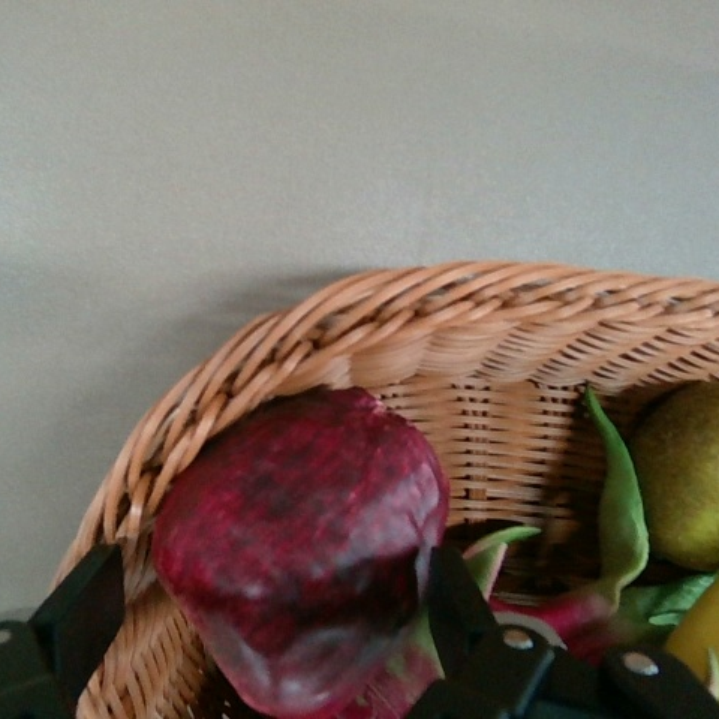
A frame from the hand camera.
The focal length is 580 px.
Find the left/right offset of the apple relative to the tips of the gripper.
0.8 centimeters to the right

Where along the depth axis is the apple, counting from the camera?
13.0 centimeters

